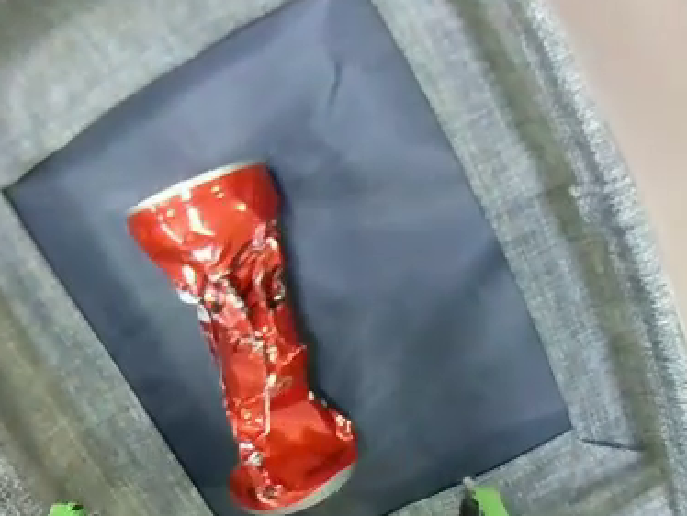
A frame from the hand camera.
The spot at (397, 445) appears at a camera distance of 27 centimeters.
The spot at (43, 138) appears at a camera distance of 24 centimeters.
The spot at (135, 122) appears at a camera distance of 24 centimeters.
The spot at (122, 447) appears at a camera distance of 27 centimeters.
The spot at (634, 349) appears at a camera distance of 22 centimeters.
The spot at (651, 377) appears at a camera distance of 21 centimeters.
